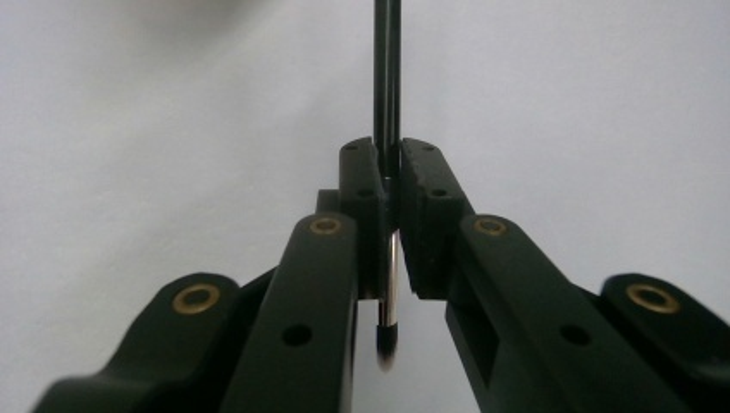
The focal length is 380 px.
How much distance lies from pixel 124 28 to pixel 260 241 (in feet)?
0.360

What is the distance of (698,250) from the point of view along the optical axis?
0.174m

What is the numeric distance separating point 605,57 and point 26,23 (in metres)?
0.264

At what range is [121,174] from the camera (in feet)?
0.481

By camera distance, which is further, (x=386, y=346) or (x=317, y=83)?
(x=317, y=83)

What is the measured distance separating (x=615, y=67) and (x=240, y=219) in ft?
0.642

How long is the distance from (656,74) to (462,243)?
0.615ft

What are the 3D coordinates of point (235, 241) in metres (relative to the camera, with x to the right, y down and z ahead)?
(-0.051, 0.014, 0.147)

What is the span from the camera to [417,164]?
95mm

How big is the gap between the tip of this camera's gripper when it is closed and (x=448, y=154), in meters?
0.069

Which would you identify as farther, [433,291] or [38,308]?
[38,308]

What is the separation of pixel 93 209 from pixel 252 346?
0.128 metres

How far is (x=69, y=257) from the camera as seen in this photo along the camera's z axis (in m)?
0.139

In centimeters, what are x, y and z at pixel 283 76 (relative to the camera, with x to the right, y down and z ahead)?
(-3.6, -5.7, 16.3)

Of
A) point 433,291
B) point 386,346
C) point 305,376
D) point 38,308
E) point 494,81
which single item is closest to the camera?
point 305,376

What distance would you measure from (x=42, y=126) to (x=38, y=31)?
4.2 cm

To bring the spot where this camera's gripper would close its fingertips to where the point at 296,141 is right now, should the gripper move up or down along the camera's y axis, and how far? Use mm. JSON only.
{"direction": "up", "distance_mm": 23}

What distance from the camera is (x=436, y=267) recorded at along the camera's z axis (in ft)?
0.285

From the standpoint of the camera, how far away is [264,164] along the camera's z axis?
155mm

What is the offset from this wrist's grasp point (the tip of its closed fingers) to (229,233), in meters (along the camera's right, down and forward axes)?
(-0.058, 0.015, 0.040)

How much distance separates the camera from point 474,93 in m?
0.174

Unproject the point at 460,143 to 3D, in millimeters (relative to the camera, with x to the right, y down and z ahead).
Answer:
(43, -28, 168)

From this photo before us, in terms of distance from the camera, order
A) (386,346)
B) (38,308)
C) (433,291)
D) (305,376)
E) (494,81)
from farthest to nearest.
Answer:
1. (494,81)
2. (38,308)
3. (386,346)
4. (433,291)
5. (305,376)

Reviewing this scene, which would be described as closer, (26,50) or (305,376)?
(305,376)

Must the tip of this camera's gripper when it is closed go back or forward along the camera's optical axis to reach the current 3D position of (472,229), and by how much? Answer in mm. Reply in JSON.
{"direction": "back", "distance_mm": 30}

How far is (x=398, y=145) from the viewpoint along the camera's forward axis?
10.4 centimetres

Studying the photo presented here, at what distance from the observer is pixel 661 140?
183 mm
